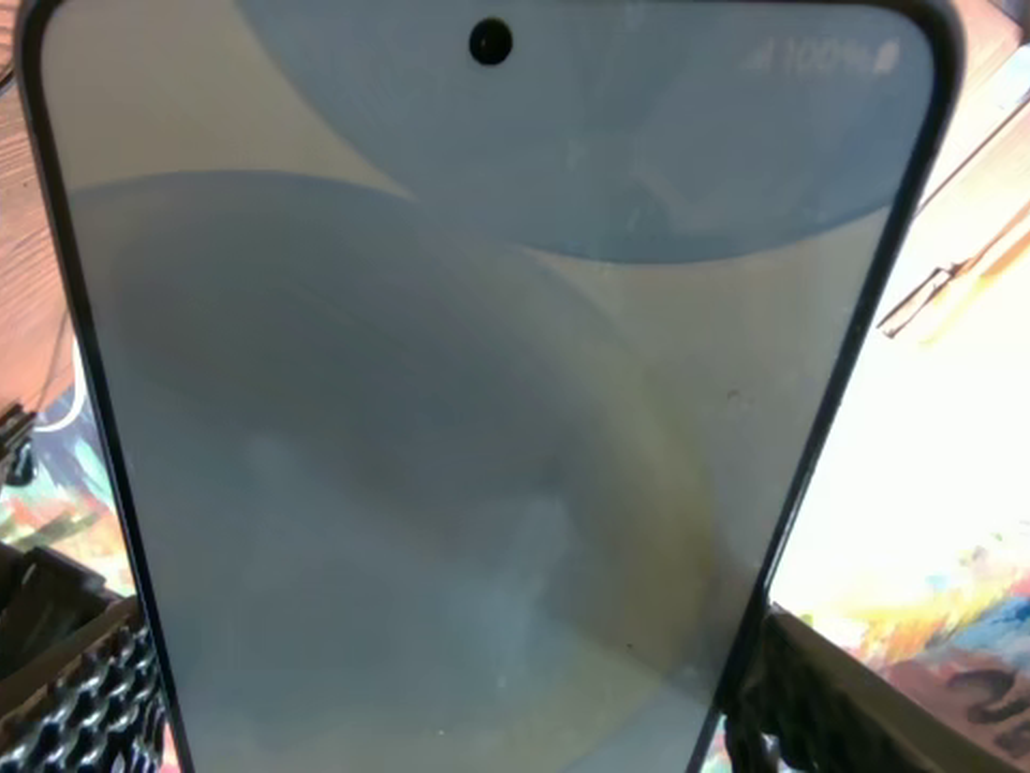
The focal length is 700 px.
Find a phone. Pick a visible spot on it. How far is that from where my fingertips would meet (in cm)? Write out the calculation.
Where the fingertips would meet: pixel (413, 634), depth: about 9.5 cm
Phone: pixel (477, 237), depth: about 6.3 cm
Forward = object depth - fingertip depth = 6.3 - 9.5 = -3.2 cm
Right of the fingertips: about 0.6 cm
Down from the fingertips: about -4.7 cm
Distance = sqrt(forward^2 + right^2 + down^2) = sqrt((-3.2)^2 + 0.6^2 + (-4.7)^2) = 5.7 cm
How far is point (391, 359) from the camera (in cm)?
6.9
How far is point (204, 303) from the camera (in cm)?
6.6
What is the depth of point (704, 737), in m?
0.093
